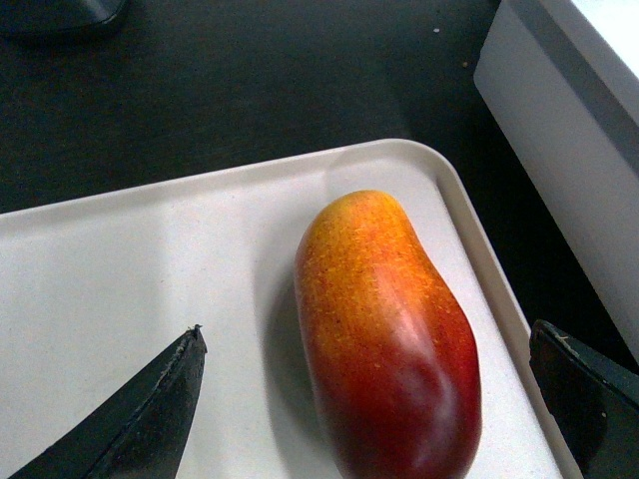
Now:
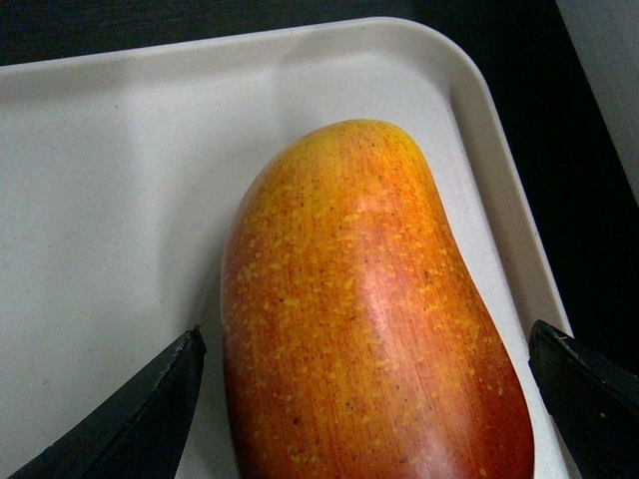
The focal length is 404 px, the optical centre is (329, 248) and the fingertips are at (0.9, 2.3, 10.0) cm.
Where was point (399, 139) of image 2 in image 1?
[384, 196]
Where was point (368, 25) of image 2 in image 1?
[380, 144]
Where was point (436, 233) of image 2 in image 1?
[405, 237]
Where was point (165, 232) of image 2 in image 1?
[258, 265]
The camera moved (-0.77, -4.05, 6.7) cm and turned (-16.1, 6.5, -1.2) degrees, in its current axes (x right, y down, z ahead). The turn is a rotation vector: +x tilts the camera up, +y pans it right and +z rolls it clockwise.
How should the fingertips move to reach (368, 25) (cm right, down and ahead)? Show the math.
Match in image 1: (380, 144)
Lens distortion: small, but there's too little parallax to triangulate reliably
Depth by eye: about 14.1 cm
Right of the camera = (x - centre x) * depth / focal length = (368 - 329) * 14.1 / 404 = 1.4 cm
Down from the camera = (y - centre y) * depth / focal length = (25 - 248) * 14.1 / 404 = -7.8 cm
From the fingertips = (right, down, depth) - fingertips = (1.4, -7.8, 14.1) - (0.9, 2.3, 10.0) = (0.5, -10.1, 4.1) cm
Would closing now pinch that exact spot? no
